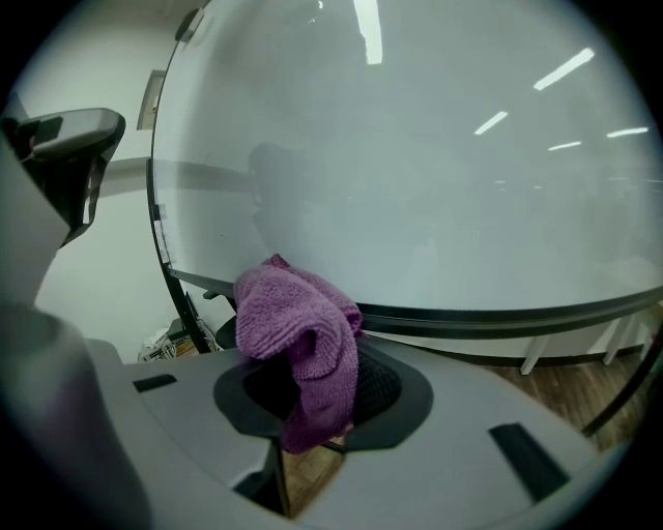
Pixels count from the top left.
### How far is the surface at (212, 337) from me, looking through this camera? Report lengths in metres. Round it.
0.84 m

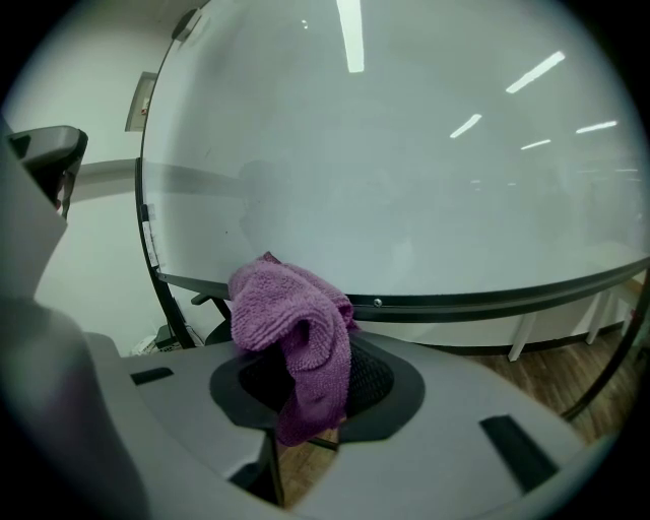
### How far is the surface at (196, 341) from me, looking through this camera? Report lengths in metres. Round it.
0.75 m

